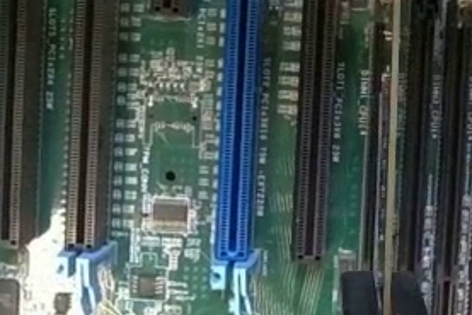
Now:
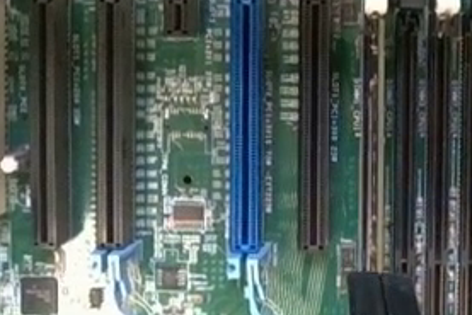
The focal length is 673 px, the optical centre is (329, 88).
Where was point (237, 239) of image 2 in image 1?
[224, 244]
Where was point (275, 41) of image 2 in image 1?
[275, 25]
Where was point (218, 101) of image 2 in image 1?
[210, 89]
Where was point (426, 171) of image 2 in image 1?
[438, 176]
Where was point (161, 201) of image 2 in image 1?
[139, 199]
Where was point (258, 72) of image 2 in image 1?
[255, 58]
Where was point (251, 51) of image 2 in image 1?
[248, 34]
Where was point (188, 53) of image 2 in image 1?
[177, 35]
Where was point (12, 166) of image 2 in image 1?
out of view
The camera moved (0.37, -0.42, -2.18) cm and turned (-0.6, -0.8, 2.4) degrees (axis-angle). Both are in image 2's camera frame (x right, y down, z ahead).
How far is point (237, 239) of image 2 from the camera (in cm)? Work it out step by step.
Same point in image 1: (224, 244)
Lens distortion: small
Without the rotation = (224, 244) rotated by (0.6, 0.8, -2.4) degrees = (240, 240)
Parallax in x = 240 - 237 = 3 px, too small to triangulate
Estimated depth ≈ 20.3 cm
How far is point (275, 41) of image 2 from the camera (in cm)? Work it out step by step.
Same point in image 1: (275, 25)
Lens distortion: small
Without the rotation = (275, 25) rotated by (0.6, 0.8, -2.4) degrees = (282, 20)
Parallax in y = 20 - 41 = -21 px
Pixels from centre = 20 - 88 = -68 px
Depth = (focal length * move down - pixels from centre * move ahead) / parallax = (673 * (-0.42) - (-68) * (-2.18)) / (-21) = (-282.66 - 148.24) / (-21) = -430.9 / (-21) = 20.5 cm
